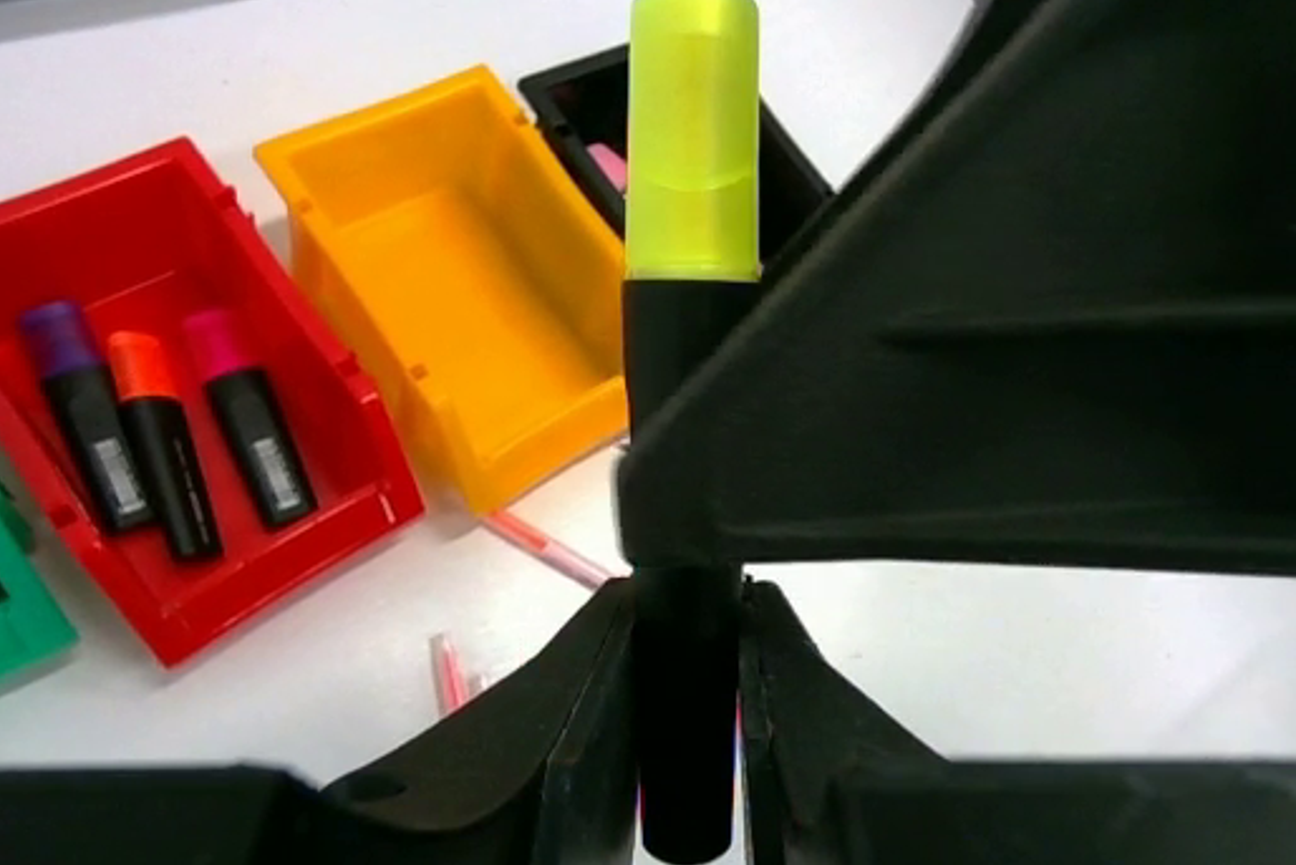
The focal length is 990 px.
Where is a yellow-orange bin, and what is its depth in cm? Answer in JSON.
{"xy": [455, 255], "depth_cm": 51.7}
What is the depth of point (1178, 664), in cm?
59.8
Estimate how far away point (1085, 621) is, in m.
0.584
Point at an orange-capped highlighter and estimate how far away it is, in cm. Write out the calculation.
Position in the image: (147, 394)
Opposite edges: (124, 330), (199, 558)
Apparent size = sqrt((199 - 124)^2 + (558 - 330)^2) = 240 px
True size: about 10.6 cm
Distance from the camera = focal length * true size / apparent size = 990 * 10.6 / 240 = 43.7 cm
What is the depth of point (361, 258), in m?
0.497
